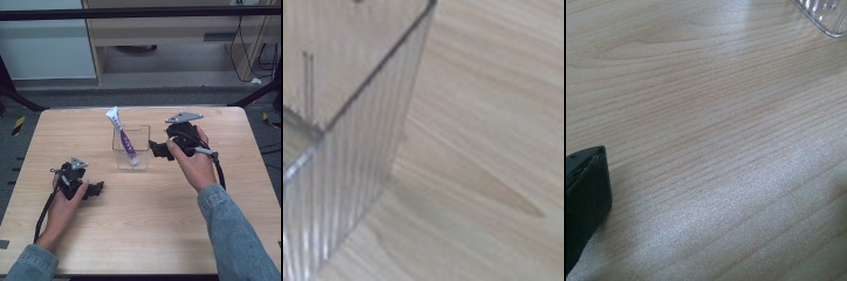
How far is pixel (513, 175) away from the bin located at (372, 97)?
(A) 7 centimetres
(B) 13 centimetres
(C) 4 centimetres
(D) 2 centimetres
B
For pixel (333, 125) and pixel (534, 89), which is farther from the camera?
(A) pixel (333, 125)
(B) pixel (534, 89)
B
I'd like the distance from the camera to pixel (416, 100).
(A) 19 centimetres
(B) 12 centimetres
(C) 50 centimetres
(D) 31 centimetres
D
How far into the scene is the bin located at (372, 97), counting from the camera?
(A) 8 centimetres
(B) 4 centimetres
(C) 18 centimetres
C
